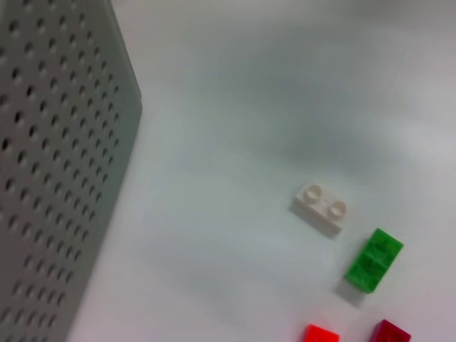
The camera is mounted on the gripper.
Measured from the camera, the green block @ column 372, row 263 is 0.23 meters away.
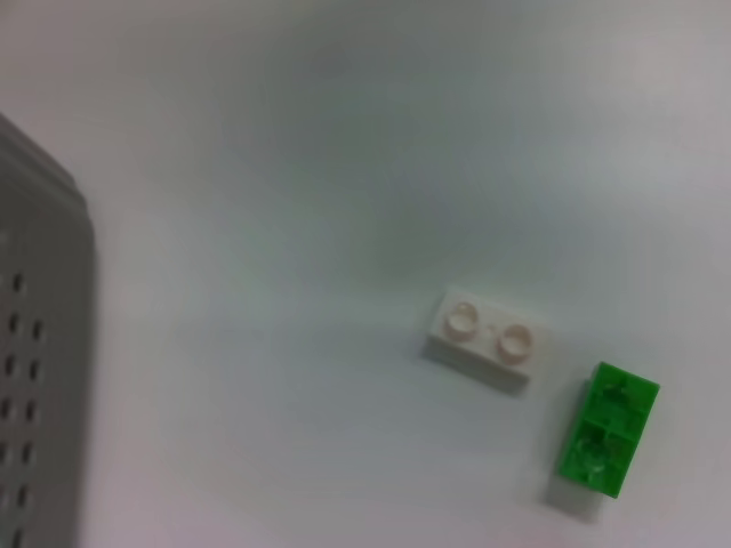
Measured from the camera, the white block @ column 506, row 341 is 0.19 meters away.
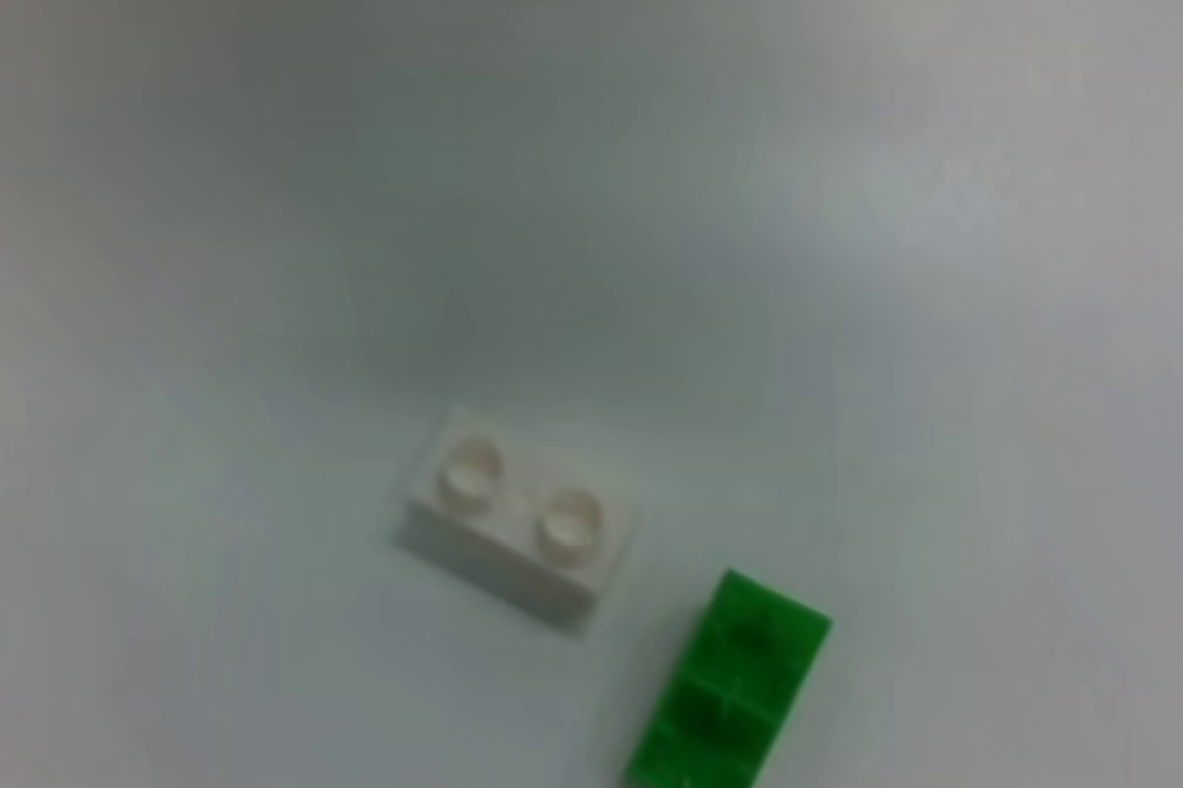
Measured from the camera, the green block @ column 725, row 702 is 0.20 meters away.
